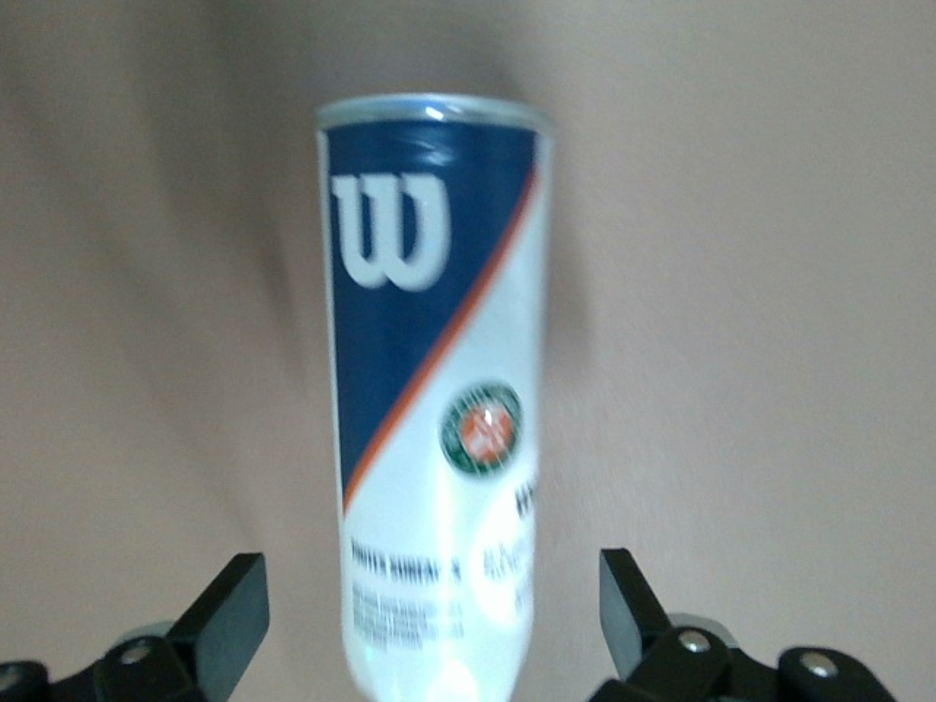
- How far is the can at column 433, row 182 from the end effector fingertips?
[A] 394 mm [B] 54 mm [C] 203 mm [D] 105 mm
- D
